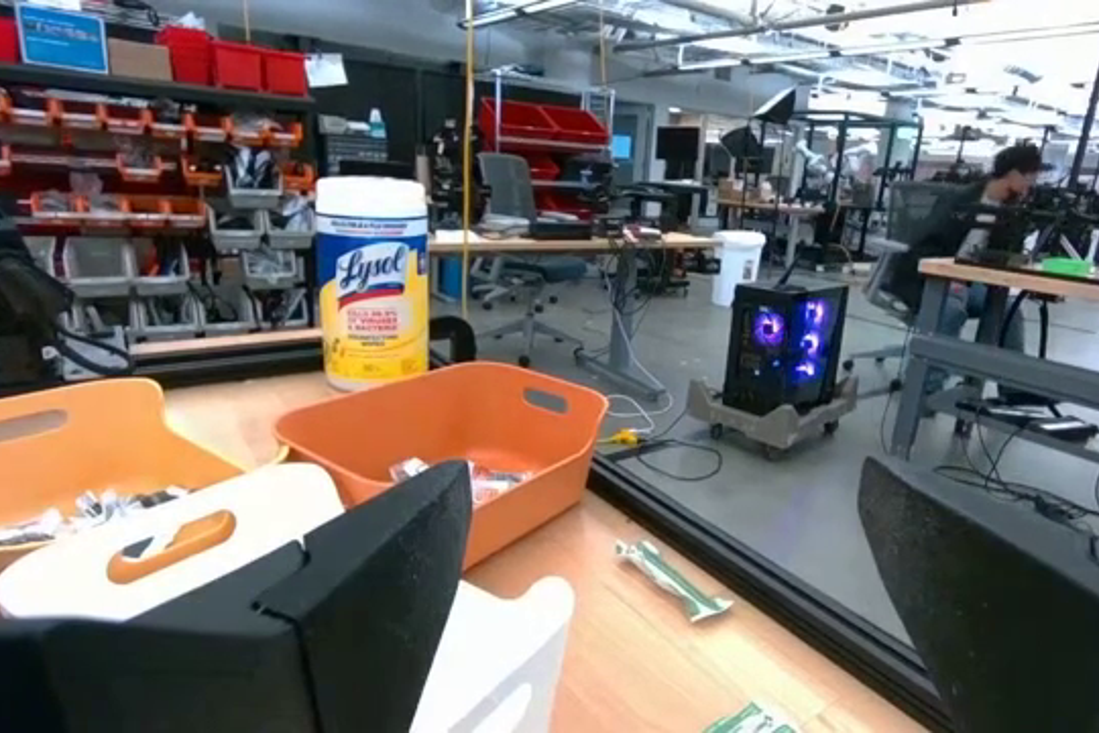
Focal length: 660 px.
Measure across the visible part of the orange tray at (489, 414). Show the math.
Real span: about 19.9 cm
Edges: (298, 409), (581, 494)
Span in the image = sqrt((581 - 298)^2 + (494 - 409)^2) = 295 px
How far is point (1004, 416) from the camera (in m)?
2.181
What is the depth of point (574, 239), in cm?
268.8
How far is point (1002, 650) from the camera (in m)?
0.074
